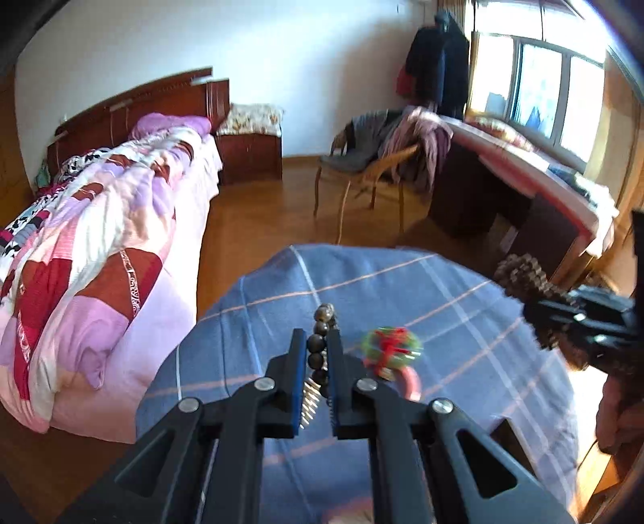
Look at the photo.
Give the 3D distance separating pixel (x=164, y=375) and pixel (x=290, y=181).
Around 1.92 meters.
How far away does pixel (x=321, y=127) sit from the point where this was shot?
Around 2.03 meters.
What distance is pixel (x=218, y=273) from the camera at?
Around 1.18 meters.
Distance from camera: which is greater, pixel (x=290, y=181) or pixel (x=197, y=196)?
Pixel (x=290, y=181).
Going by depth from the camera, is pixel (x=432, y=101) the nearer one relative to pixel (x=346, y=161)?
No.
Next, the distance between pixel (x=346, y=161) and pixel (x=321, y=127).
Around 1.14 meters.
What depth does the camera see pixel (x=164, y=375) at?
Around 0.22 meters.
